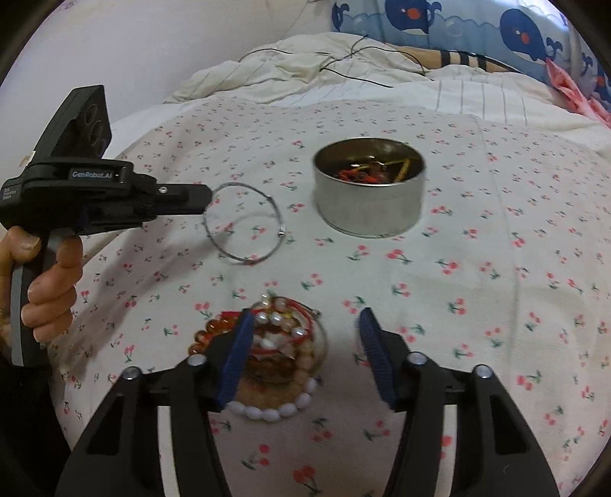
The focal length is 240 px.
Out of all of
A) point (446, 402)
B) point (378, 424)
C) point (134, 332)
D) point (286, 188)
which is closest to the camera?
point (446, 402)

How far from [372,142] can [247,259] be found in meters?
0.168

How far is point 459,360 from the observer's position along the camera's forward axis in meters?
0.102

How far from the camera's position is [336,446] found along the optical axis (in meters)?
0.091

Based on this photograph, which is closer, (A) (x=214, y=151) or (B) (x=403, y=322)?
(B) (x=403, y=322)

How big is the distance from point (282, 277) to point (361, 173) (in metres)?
0.127

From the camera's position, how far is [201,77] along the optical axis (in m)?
0.502

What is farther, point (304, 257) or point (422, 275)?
point (304, 257)

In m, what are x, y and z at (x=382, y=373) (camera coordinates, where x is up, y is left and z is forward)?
(-0.044, -0.029, 0.078)

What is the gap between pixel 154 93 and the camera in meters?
0.499

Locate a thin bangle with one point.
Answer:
(244, 224)

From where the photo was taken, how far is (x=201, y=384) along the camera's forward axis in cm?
6.6

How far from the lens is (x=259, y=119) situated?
0.486 meters

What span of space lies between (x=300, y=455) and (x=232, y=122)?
1.905 feet

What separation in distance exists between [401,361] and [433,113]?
44.0 cm

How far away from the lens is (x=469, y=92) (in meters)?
0.340

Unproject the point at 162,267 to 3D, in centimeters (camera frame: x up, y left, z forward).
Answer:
(-1.2, 15.1, 21.4)

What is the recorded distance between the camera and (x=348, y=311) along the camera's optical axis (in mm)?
141
